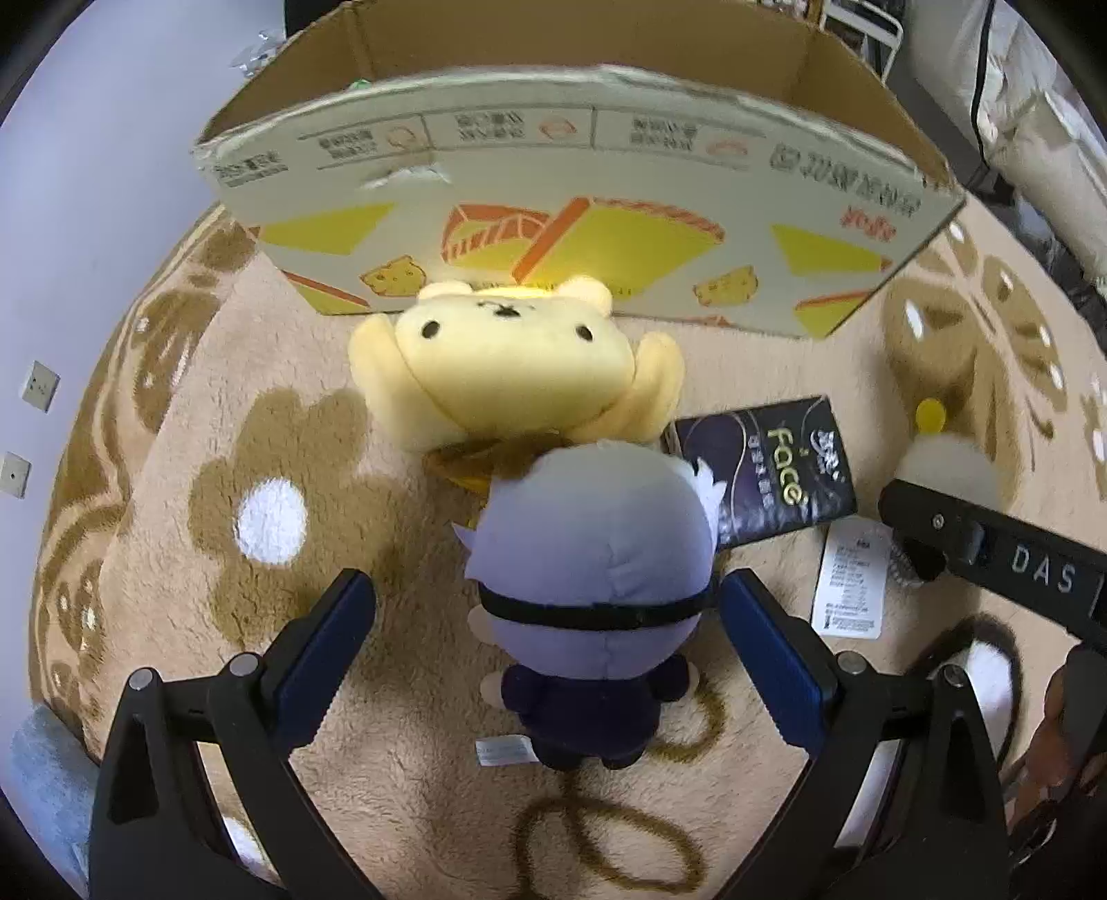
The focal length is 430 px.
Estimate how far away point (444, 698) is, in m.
0.13
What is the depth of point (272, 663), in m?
0.06
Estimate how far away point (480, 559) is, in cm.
11.6
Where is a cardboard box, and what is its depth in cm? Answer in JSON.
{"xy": [589, 186], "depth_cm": 10.2}
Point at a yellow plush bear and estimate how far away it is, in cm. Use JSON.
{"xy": [513, 366], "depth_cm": 12.2}
